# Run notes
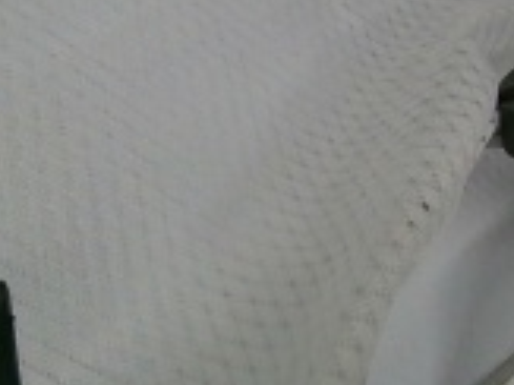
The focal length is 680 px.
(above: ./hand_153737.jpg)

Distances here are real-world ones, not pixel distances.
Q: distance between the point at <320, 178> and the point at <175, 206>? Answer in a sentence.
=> I'd say 5.0 cm.
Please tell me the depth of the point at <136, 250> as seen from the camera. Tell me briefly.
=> Maybe 17.5 cm.
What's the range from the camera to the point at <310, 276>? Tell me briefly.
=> 19.3 cm, roughly.
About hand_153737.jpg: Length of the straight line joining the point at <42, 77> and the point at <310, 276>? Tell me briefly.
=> Best guess: 9.0 cm.
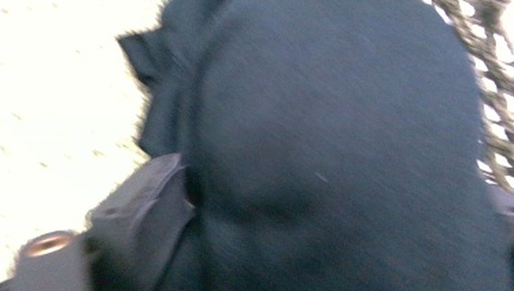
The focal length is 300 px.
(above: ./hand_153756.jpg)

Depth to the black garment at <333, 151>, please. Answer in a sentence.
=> It's 6.5 cm away.
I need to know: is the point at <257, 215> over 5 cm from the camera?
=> yes
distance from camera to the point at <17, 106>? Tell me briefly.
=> 12.8 cm from the camera.
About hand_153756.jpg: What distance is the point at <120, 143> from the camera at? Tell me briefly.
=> 13.4 cm.
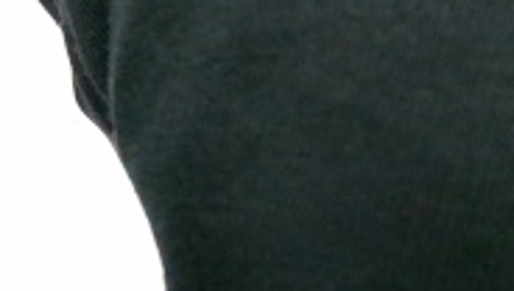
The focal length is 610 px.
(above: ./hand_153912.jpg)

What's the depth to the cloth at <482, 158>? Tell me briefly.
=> Close to 5.1 cm.
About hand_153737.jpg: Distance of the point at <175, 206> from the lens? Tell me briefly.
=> Around 18.6 cm.
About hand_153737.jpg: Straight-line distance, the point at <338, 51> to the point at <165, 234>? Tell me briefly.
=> About 9.8 cm, straight-line.
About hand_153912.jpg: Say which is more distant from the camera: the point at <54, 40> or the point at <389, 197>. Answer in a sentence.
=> My answer is the point at <54, 40>.
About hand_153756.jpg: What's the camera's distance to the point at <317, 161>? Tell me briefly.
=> 6.5 cm.
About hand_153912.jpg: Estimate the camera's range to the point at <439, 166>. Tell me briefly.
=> 5.2 cm from the camera.
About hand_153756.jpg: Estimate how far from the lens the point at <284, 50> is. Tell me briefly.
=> 7.5 cm or so.
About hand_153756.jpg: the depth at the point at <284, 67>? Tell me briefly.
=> Somewhere near 7.3 cm.
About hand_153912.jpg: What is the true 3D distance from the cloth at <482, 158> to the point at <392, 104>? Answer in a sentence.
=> The distance is about 0.9 cm.
